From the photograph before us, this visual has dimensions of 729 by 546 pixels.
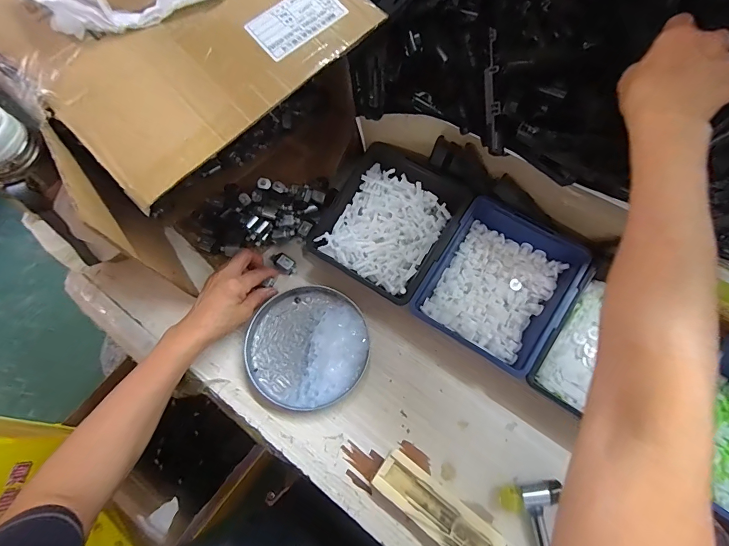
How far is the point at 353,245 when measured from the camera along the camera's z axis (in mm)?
465

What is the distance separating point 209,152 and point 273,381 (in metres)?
0.264

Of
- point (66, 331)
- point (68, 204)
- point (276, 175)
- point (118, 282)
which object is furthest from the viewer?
point (66, 331)

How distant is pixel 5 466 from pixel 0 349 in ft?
3.126

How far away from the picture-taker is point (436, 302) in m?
0.456

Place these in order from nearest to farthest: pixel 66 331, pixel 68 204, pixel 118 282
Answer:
1. pixel 68 204
2. pixel 118 282
3. pixel 66 331

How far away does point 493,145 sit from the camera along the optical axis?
14.65 inches

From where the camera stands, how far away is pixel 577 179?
34.6cm

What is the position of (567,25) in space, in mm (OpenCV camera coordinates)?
(192, -234, 359)

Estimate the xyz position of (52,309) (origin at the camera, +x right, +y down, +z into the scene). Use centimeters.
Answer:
(-96.6, 11.3, 117.8)

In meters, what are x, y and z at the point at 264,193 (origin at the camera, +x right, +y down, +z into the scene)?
(-0.136, -0.107, 0.516)

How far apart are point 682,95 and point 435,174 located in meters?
0.248

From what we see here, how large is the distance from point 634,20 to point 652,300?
28.8 centimetres

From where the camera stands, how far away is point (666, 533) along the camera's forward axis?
0.184m

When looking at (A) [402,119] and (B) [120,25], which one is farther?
(A) [402,119]

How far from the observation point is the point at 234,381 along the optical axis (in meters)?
0.454

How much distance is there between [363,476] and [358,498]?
22mm

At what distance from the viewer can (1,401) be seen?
3.641 ft

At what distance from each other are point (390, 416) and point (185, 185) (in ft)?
1.353

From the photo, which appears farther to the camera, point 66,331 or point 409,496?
point 66,331

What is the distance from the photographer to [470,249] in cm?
47.3

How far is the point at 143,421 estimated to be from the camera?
0.388m

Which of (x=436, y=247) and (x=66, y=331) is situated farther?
(x=66, y=331)
